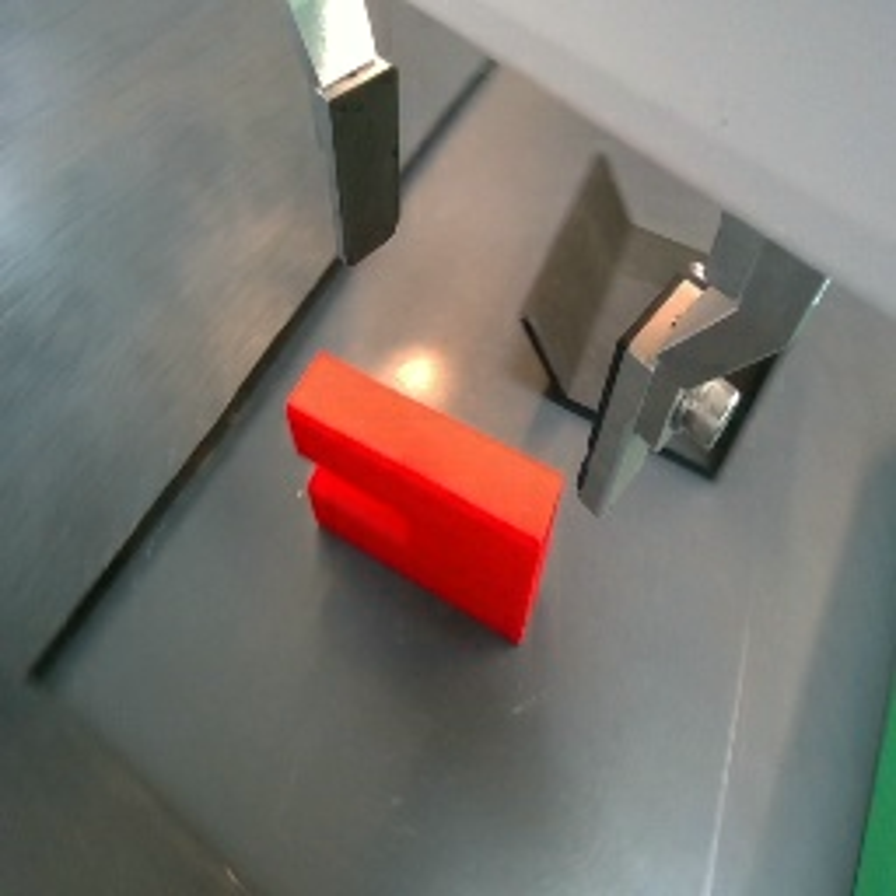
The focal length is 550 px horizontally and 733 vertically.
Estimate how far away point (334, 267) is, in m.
0.333
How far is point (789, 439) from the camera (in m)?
0.272
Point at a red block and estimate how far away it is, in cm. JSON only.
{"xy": [453, 509], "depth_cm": 18.9}
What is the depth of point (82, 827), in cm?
17.3
